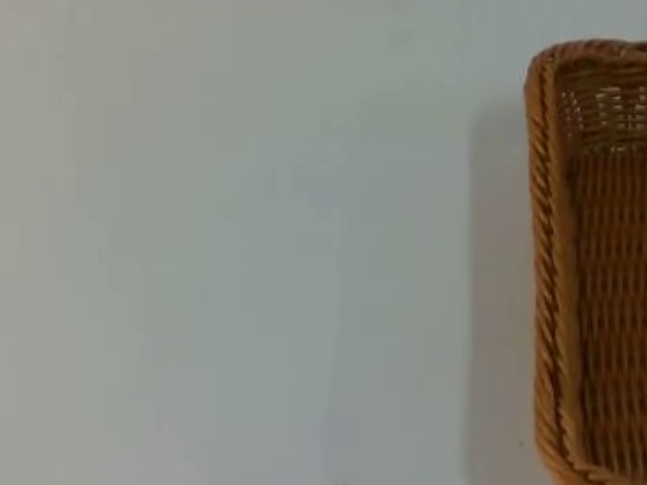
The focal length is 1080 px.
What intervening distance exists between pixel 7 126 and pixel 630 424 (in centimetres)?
39.8

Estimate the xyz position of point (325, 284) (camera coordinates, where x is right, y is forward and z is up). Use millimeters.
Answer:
(1, 569, -22)

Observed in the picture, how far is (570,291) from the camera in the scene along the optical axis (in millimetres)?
503

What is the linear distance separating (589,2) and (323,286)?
31.3 centimetres

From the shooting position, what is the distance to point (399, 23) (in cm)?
72.8

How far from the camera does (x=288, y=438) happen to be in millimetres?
504

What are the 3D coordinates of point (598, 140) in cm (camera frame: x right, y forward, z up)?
(15.8, 62.2, 5.9)

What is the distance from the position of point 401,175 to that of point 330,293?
0.325ft

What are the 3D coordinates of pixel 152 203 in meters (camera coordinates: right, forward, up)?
(-0.096, 0.613, 0.022)

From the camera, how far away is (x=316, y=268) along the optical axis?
22.72 inches

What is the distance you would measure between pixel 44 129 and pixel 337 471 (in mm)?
292

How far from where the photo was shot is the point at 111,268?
0.578m

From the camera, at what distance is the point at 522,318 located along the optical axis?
21.75 inches

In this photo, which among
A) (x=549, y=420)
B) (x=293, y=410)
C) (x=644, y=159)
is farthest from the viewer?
(x=644, y=159)

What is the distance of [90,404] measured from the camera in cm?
51.9

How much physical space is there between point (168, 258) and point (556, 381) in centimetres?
22.8

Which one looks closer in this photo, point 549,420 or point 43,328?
point 549,420

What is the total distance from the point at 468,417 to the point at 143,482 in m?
0.154

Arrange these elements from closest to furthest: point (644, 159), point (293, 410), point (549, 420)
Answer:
point (549, 420)
point (293, 410)
point (644, 159)

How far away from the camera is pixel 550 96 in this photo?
0.572 metres

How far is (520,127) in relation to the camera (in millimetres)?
654

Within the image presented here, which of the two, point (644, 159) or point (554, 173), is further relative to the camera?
point (644, 159)

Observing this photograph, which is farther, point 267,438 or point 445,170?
point 445,170
